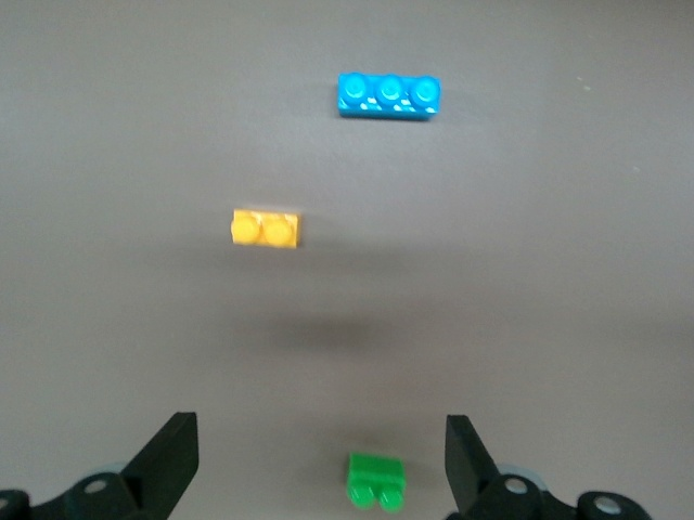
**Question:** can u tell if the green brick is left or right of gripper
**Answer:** Right.

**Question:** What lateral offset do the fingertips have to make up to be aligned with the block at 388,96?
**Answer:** Right 1.7 inches.

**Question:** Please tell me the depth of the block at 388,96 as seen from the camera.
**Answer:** About 14.7 inches.

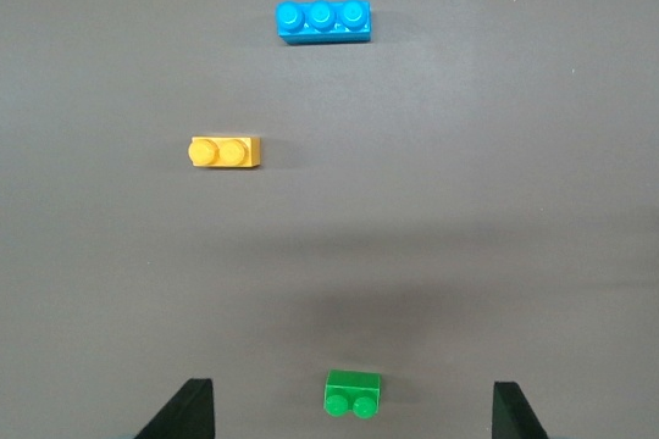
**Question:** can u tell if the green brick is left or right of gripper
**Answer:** Left.

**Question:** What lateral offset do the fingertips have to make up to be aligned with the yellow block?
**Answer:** Left 6.7 inches.

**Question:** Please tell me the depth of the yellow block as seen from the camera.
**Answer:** About 19.0 inches.

